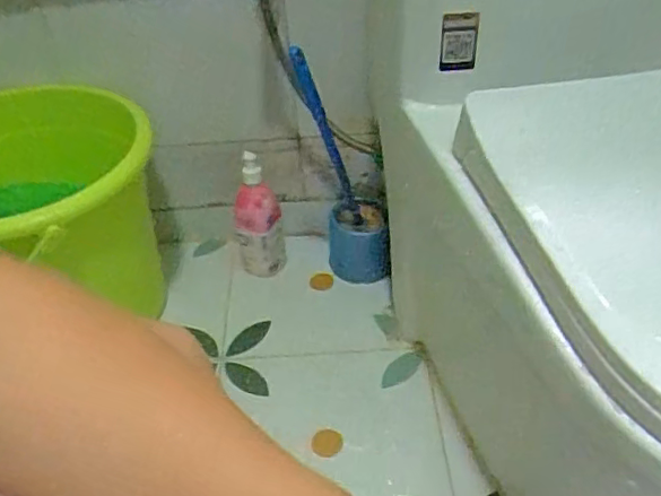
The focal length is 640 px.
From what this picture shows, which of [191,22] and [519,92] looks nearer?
[519,92]

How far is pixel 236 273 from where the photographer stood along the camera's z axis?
1.111 meters

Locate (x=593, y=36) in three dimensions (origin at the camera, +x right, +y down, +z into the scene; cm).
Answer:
(33.5, -26.9, 79.8)

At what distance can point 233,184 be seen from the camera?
102.7 centimetres

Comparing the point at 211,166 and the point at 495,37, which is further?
the point at 211,166

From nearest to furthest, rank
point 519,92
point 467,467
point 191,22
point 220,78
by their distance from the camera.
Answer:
point 519,92
point 467,467
point 191,22
point 220,78

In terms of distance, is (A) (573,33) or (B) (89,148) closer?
(A) (573,33)

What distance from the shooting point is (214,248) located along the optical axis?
44.03 inches

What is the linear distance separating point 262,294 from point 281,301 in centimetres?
4.1

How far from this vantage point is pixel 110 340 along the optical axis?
0.278 meters

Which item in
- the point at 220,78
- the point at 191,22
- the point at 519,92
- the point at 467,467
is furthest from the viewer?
the point at 220,78

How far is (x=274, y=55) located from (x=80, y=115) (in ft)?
0.962

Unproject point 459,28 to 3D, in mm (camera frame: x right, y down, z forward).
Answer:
(129, -219, 631)

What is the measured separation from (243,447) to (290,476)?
2.4cm

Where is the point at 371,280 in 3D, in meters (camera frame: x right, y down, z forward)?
(0.067, 0.053, 1.041)

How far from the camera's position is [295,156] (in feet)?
3.435

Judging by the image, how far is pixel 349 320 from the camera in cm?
99.8

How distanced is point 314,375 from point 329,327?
0.099 meters

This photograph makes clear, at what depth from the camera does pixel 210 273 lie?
1.141 m

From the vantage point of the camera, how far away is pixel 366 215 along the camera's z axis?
3.385 ft

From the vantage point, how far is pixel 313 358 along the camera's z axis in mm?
933

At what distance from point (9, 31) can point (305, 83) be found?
41.4 cm

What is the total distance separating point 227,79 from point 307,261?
0.320 meters
